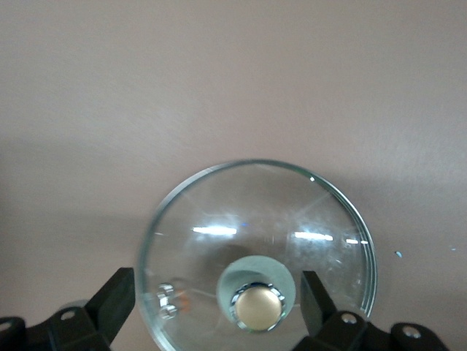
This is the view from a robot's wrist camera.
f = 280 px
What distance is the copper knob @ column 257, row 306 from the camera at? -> 23.0 cm
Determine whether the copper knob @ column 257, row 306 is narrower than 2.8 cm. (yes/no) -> No
